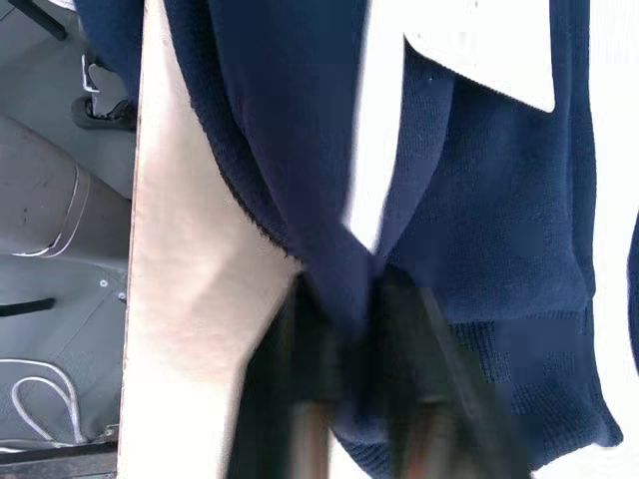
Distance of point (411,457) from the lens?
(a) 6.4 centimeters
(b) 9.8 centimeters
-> a
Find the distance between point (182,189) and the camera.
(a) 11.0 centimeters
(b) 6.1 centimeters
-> a
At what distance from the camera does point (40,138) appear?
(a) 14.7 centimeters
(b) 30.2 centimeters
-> b
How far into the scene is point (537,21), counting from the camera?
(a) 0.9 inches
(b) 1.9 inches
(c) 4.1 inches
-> c
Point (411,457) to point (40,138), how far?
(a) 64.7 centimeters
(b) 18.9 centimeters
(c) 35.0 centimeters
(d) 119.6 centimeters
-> c
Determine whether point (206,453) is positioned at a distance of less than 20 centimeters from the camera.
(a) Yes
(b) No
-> a
